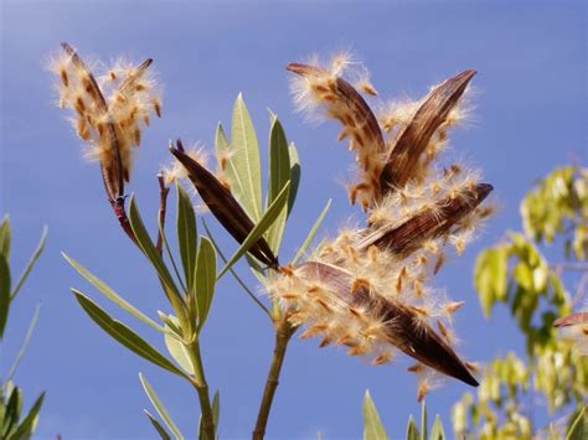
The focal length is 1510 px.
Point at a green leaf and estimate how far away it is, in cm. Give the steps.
Position in the image: (277, 179)
Edges: (277, 118), (277, 253)
Apparent size = 253 - 118 = 135 px
True size ~ 7.2 cm
Depth = focal length * true size / apparent size = 1510 * 7.2 / 135 = 80.5 cm
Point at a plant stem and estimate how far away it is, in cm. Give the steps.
Position in the image: (161, 211)
Edges: (160, 254), (163, 175)
Apparent size = sqrt((163 - 160)**2 + (254 - 175)**2) = 79 px
True size ~ 3.9 cm
Depth = focal length * true size / apparent size = 1510 * 3.9 / 79 = 74.5 cm
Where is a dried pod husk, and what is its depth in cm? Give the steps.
Position in the image: (393, 322)
Edges: (307, 262), (476, 382)
Apparent size = sqrt((476 - 307)**2 + (382 - 262)**2) = 207 px
True size ~ 9.8 cm
Depth = focal length * true size / apparent size = 1510 * 9.8 / 207 = 71.5 cm
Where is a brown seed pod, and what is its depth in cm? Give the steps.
Position in the image: (223, 206)
Edges: (173, 146), (274, 267)
Apparent size = sqrt((274 - 173)**2 + (267 - 146)**2) = 158 px
True size ~ 7.6 cm
Depth = focal length * true size / apparent size = 1510 * 7.6 / 158 = 72.6 cm
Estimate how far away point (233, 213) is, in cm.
72.8
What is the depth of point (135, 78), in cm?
77.4
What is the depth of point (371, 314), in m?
0.71
